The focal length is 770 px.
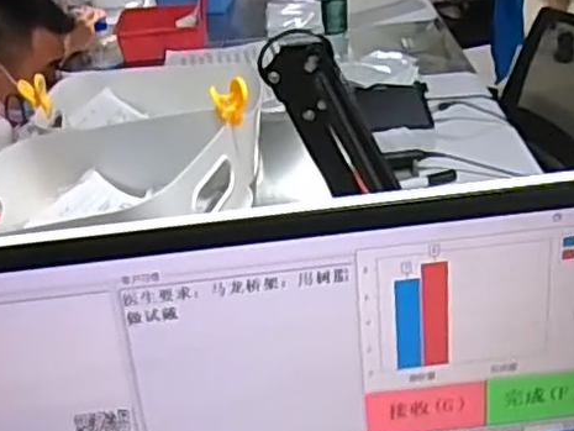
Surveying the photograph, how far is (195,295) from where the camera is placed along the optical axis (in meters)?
0.26

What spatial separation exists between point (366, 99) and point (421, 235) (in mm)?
1357

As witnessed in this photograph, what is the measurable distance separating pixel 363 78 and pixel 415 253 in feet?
4.50

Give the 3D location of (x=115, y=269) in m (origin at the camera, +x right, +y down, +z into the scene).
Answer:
(-0.057, 0.018, 0.256)

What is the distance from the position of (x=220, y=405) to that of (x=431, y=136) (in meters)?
1.38

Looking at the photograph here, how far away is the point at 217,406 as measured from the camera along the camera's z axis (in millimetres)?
286

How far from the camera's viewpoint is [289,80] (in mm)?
528

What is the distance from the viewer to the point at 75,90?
112.1cm

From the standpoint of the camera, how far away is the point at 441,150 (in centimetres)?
158.8

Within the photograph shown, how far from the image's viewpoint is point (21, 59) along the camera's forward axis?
135.9 cm

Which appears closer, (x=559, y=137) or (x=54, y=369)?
(x=54, y=369)

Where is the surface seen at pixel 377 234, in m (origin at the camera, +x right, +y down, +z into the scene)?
(0.030, 0.006, 0.261)

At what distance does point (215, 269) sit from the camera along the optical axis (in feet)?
0.86

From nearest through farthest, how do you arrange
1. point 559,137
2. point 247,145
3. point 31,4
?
point 247,145 < point 31,4 < point 559,137

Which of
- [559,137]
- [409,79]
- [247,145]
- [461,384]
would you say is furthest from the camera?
[559,137]

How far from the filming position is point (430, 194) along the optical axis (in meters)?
0.26

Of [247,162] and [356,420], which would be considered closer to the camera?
[356,420]

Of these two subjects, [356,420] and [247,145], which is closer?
[356,420]

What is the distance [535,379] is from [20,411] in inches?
7.45

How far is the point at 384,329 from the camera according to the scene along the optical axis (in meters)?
0.28

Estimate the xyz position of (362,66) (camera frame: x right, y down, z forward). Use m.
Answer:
(0.164, -0.326, 1.678)

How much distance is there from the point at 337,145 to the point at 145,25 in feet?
3.66

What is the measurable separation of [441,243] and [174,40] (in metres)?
1.32
